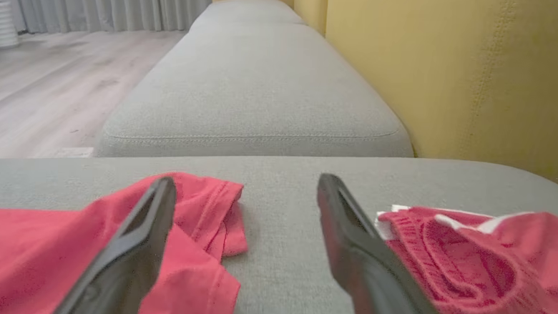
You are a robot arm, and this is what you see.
Query: Quick one: the smooth yellow backrest at pixel (499, 16) nearer the lens than the surface at (484, 288)? True or false?
Result: False.
Query: Quick one: the surface at (438, 240) nearer the lens than the surface at (428, 165)? True or false?
Result: True.
Query: Quick one: the surface at (383, 143) nearer the lens than the surface at (38, 302)? True or false?
Result: False.
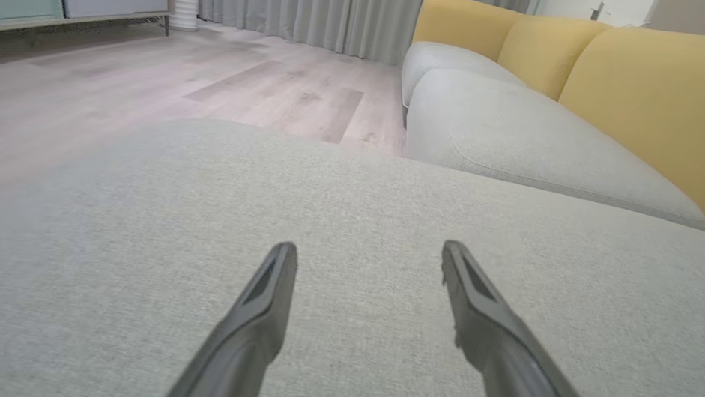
Query: Quick one: the surface at (224, 61) nearer the lens than the surface at (404, 19)? True or false?
Result: True.
Query: Quick one: the surface at (99, 102) nearer the lens than the surface at (694, 311)? True or false?
Result: False.
Query: Quick one: the surface at (696, 52) nearer the lens than the surface at (19, 197)? True or false?
Result: False.
